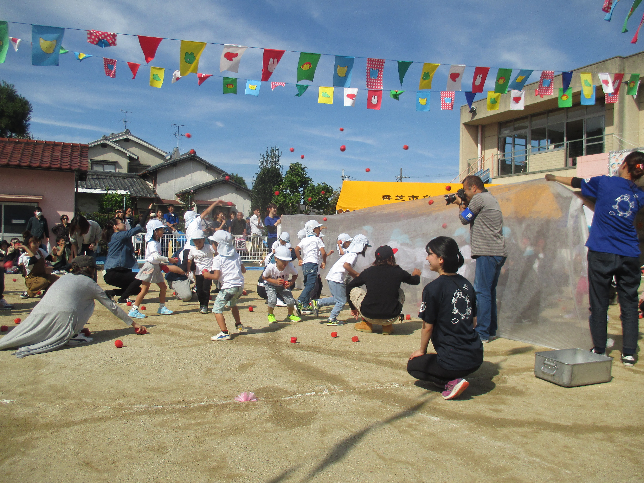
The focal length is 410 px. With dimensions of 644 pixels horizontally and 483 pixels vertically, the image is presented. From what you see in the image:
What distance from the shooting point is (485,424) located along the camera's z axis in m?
3.11

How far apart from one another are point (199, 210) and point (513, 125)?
72.8 ft

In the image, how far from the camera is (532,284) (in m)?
5.40

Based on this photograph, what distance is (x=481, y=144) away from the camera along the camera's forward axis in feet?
77.2

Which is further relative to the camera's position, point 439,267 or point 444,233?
point 444,233

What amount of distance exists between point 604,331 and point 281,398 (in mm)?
3398

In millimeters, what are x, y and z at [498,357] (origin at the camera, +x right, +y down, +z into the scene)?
(2060, 1350, 4816)

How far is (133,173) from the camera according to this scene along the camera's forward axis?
32688 millimetres

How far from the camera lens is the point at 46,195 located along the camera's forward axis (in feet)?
49.7

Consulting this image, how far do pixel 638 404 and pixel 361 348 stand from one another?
2871 millimetres

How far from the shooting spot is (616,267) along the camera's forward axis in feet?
13.8

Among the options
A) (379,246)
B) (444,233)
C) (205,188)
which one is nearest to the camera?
(444,233)

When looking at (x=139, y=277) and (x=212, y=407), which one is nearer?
(x=212, y=407)

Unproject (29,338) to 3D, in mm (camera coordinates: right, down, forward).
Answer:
(-3469, 1144, 4902)

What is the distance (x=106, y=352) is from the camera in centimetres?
507

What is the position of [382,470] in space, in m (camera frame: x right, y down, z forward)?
(0.36, 1.38, 2.50)

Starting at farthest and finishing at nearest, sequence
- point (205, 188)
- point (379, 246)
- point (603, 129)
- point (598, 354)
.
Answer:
point (205, 188)
point (603, 129)
point (379, 246)
point (598, 354)

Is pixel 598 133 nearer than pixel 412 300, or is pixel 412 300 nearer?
pixel 412 300

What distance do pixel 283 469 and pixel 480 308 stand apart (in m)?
3.66

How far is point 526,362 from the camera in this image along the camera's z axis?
462cm

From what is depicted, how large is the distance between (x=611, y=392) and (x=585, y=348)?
1.15 m

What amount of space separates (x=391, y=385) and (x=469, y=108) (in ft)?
28.8

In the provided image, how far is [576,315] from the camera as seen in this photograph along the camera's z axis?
4.85 metres
